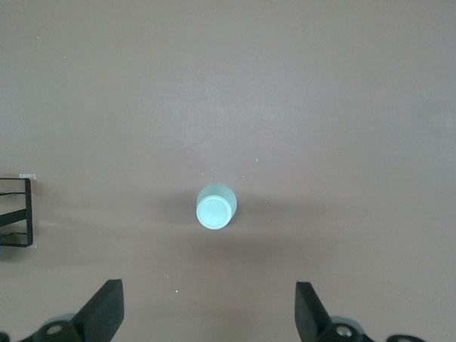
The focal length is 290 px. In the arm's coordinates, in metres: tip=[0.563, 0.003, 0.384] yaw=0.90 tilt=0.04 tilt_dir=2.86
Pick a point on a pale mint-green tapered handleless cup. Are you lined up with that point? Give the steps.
Pale mint-green tapered handleless cup: at (217, 204)
Spot straight below the gripper: (225, 204)
Error right in the picture ≈ -0.014 m
Error up in the picture ≈ 0.002 m
Picture right, in the arm's axes = (cos(yaw), sin(yaw)) = (cos(0.90), sin(0.90)) = (0.622, 0.783)
Picture up, in the arm's axes = (-sin(yaw), cos(yaw)) = (-0.783, 0.622)
Move = error right × picture right + error up × picture up = -0.014 × (0.622, 0.783) + 0.002 × (-0.783, 0.622) = (-0.010, -0.010) m
Target = tip + move = (0.563, 0.003) + (-0.010, -0.010) = (0.553, -0.007) m
Length of the move = √((-0.010)² + (-0.010)²) = 0.014 m
Lined up (within 0.02 m)? 0.014 < 0.02, so yes
